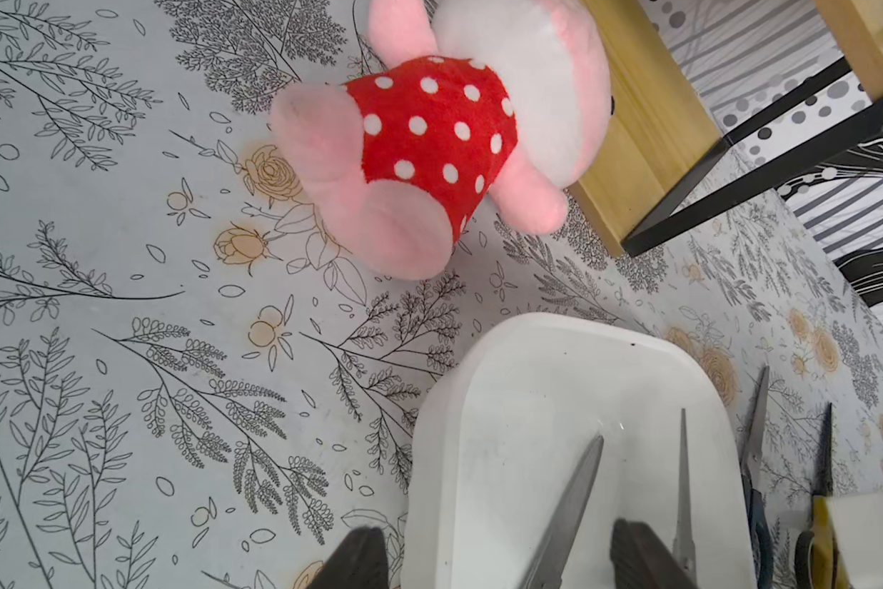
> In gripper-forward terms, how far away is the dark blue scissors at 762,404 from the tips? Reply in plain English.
22.0 centimeters forward.
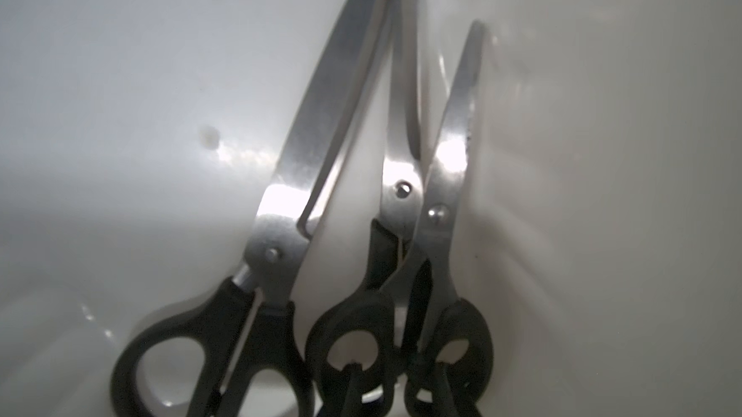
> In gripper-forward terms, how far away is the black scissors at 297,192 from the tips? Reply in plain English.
1.7 centimeters forward.
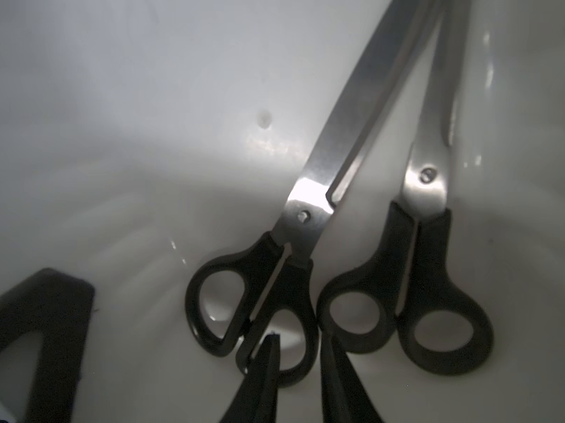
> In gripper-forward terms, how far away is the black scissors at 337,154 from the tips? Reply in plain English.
2.7 centimeters forward.
